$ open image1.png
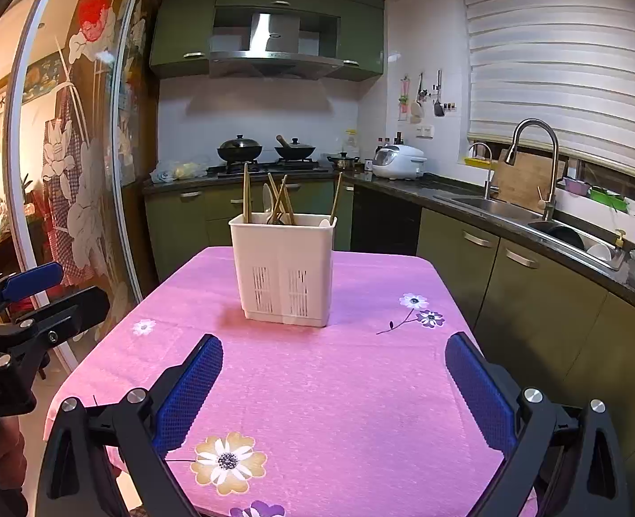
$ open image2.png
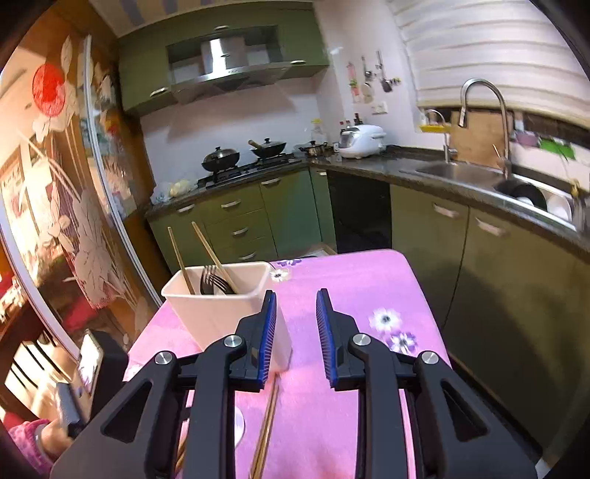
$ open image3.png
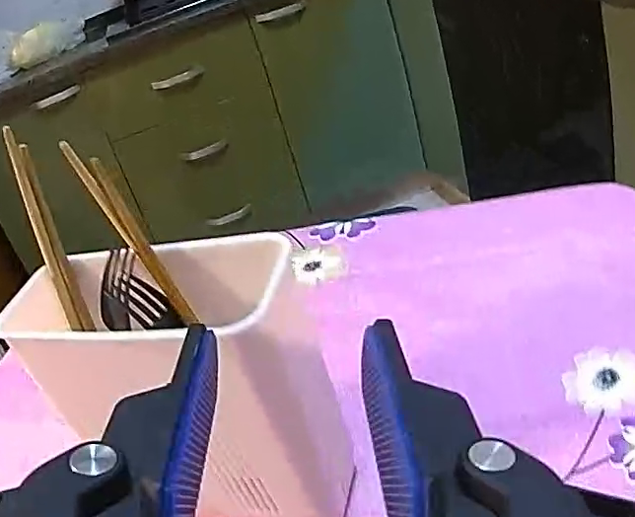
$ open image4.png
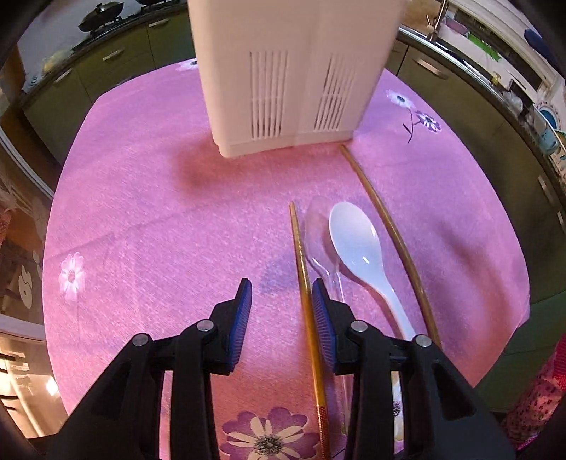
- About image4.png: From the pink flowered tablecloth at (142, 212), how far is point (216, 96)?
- 10.9 cm.
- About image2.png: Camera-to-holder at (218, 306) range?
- 23.4 cm.
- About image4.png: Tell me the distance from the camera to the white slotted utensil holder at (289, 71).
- 11.4 cm.
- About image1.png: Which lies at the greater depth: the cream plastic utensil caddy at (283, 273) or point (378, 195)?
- Point (378, 195).
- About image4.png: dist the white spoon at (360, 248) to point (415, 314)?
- 7.1 cm.
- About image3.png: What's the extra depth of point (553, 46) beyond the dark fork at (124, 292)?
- 70.4 cm.
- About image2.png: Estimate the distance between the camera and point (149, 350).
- 36.0 cm.
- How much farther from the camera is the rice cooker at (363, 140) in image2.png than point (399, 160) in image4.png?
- 106.0 cm.
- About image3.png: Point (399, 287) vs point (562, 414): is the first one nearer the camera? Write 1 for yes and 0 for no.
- 0
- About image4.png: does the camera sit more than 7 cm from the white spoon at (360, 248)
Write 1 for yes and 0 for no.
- 1
